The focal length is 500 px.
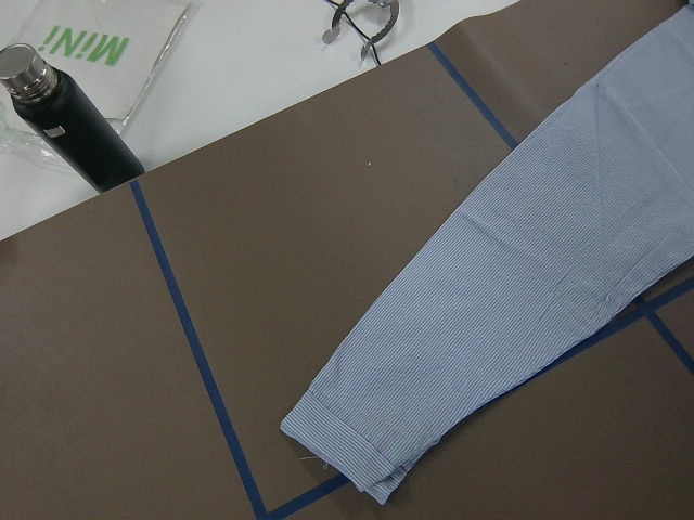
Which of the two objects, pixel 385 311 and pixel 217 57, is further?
pixel 217 57

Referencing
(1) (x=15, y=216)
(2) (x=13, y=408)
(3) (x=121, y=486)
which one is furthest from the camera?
(1) (x=15, y=216)

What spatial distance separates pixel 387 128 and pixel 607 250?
272 millimetres

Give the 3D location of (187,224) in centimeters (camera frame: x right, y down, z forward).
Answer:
(-17.9, -4.3, 56.2)

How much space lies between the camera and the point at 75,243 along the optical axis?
56.4 cm

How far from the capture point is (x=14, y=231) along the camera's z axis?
0.695 meters

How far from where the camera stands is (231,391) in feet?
1.589

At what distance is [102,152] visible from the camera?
0.635 metres

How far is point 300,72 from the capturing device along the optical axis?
0.773 meters

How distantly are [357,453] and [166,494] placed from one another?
0.578 feet

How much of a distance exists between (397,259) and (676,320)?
269mm

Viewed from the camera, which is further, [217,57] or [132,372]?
[217,57]

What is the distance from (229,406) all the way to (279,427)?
0.173ft

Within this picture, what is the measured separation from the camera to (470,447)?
44.7cm

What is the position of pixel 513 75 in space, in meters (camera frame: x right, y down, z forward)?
(0.199, -0.225, 0.604)

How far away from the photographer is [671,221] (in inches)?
20.14

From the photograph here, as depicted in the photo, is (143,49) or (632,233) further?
(143,49)

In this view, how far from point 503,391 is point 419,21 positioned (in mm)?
600

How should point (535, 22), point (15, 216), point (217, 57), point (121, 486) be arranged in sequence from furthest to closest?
point (217, 57) → point (15, 216) → point (535, 22) → point (121, 486)

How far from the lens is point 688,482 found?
0.420 meters

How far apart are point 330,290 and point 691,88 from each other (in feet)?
1.554

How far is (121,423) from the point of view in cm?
48.1

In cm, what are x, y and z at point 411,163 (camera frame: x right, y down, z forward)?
(7.2, -11.3, 56.9)
